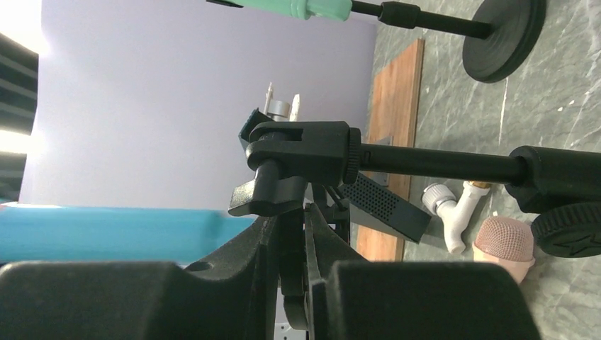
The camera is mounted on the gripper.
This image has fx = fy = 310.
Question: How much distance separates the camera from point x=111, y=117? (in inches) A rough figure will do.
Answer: Point x=111, y=117 appears at a camera distance of 32 inches.

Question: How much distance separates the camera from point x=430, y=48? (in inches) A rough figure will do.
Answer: Point x=430, y=48 appears at a camera distance of 21 inches.

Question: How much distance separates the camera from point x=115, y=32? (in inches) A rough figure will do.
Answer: Point x=115, y=32 appears at a camera distance of 31 inches.

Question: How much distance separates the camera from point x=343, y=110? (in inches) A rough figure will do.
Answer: Point x=343, y=110 appears at a camera distance of 34 inches.

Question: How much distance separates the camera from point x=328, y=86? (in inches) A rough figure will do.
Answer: Point x=328, y=86 appears at a camera distance of 34 inches.

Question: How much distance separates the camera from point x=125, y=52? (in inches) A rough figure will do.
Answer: Point x=125, y=52 appears at a camera distance of 32 inches.

